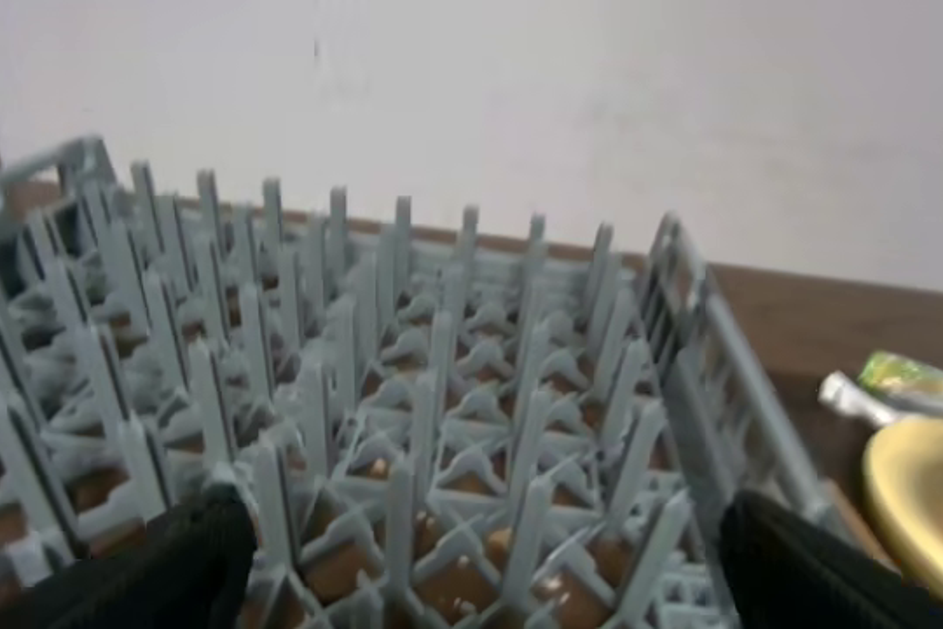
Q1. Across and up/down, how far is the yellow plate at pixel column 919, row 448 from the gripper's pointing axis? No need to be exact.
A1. right: 293mm, down: 176mm

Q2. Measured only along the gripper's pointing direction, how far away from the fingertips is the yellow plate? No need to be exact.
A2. approximately 232mm

